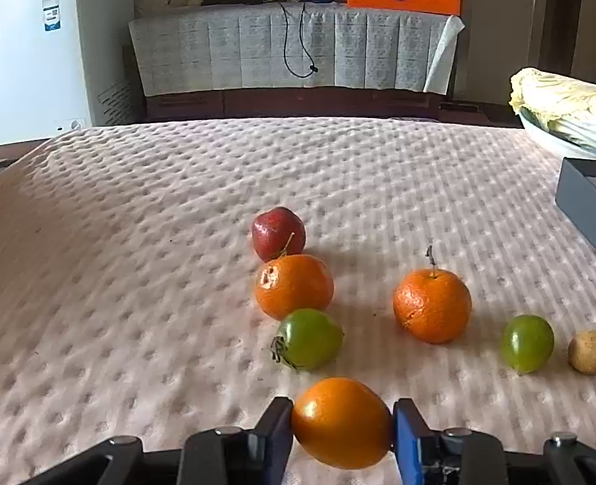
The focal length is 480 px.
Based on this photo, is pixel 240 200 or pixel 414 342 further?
pixel 240 200

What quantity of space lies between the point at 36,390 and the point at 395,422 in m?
0.181

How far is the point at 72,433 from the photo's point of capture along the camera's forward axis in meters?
0.188

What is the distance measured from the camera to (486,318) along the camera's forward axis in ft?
0.806

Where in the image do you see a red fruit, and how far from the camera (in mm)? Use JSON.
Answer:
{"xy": [277, 231], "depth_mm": 281}

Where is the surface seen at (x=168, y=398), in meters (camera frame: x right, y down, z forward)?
(-0.060, 0.069, 0.206)

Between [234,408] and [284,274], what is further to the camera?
[284,274]

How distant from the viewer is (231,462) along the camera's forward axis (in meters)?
0.100

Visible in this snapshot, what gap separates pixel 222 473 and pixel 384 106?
5.868 ft

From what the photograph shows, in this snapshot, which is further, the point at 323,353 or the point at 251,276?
the point at 251,276

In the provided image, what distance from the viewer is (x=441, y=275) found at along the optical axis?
0.758 ft

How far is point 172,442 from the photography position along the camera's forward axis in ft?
0.605

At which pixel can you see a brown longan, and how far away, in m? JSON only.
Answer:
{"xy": [591, 351], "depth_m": 0.197}

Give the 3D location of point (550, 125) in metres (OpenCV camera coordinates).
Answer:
(0.282, -0.141, 0.480)

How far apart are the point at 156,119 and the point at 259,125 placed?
1517mm

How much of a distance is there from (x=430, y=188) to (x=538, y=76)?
245 millimetres

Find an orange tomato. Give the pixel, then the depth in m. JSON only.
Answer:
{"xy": [341, 423], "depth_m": 0.133}

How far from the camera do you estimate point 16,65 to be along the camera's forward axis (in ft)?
4.927

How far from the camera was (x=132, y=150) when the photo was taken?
1.565 feet

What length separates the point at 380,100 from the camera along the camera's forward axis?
1.739 m
